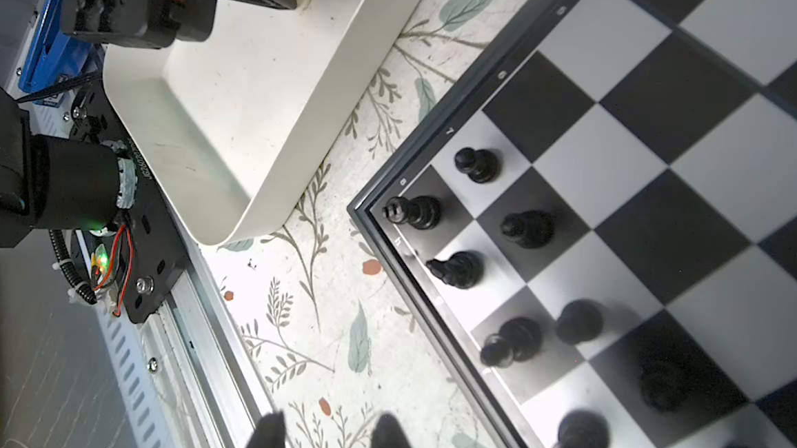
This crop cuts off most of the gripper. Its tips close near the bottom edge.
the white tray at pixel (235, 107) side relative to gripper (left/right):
left
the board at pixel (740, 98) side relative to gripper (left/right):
right
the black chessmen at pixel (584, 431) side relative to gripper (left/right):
right
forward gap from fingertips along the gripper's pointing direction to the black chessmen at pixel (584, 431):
30 mm
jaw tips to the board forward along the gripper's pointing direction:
61 mm
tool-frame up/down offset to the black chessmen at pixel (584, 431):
40 mm down
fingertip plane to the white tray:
219 mm
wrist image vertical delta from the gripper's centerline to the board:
47 mm up
